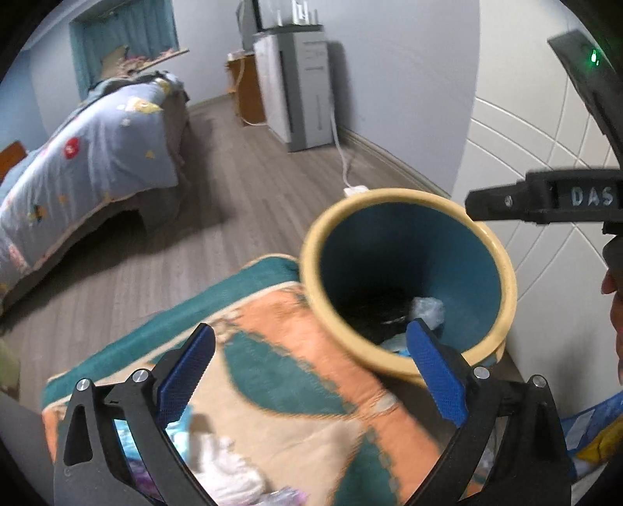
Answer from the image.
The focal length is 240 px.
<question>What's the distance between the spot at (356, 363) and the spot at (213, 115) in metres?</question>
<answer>approx 2.422 metres</answer>
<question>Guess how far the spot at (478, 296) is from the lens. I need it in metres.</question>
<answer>Its depth is about 0.277 metres.</answer>
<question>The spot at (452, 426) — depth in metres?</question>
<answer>Somewhere near 0.306 metres.</answer>
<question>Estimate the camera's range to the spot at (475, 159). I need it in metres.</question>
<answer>Looks like 0.345 metres.</answer>
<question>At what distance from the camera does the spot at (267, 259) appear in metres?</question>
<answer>It's roughly 0.297 metres from the lens.</answer>
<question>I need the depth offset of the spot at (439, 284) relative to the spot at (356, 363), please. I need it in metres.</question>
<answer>0.176 metres, approximately.</answer>
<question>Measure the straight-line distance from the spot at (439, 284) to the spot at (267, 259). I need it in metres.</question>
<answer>roughly 0.293 metres</answer>
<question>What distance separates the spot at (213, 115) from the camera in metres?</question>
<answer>1.867 metres, roughly.</answer>
